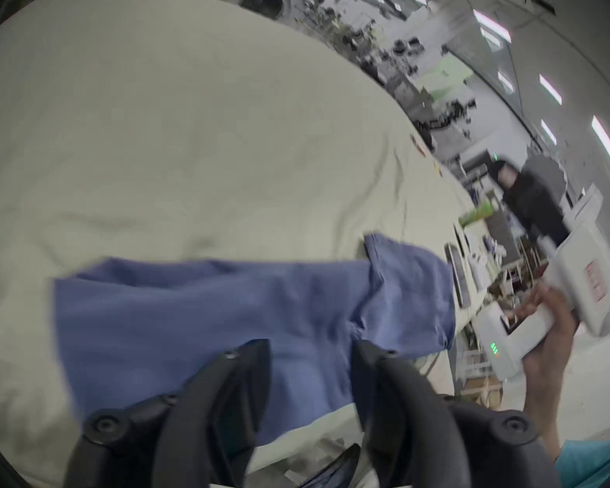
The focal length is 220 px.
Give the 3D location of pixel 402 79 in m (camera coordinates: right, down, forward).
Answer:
(2.141, -3.701, 3.742)

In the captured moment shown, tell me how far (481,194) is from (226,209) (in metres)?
3.604

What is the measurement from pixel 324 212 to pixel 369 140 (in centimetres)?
27.7

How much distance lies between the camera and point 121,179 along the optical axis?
12.5 centimetres

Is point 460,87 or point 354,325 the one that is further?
point 460,87

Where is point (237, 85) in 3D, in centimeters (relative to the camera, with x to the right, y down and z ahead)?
(-9.3, -21.5, 24.2)

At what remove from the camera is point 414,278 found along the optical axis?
259 mm

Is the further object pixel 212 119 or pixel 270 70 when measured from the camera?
pixel 270 70

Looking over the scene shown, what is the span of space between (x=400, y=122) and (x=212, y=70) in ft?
2.533

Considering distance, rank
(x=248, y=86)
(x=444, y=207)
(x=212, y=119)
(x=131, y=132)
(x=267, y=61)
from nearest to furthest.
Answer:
(x=131, y=132)
(x=212, y=119)
(x=248, y=86)
(x=267, y=61)
(x=444, y=207)

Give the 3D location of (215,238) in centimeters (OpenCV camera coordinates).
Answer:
(-6.7, -0.4, 15.7)

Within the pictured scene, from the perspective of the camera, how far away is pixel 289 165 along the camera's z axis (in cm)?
23.9

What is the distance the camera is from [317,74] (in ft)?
1.429

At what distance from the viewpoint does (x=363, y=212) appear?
0.960ft

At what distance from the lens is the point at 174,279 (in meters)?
0.123

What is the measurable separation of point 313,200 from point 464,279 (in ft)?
1.522

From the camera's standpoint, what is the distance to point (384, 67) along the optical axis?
3.592m

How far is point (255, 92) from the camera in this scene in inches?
10.10

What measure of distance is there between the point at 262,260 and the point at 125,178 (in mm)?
129

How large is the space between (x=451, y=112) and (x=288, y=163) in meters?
4.655

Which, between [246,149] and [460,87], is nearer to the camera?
[246,149]

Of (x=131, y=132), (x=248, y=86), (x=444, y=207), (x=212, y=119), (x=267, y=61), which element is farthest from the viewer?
(x=444, y=207)

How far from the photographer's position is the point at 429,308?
25.5 centimetres
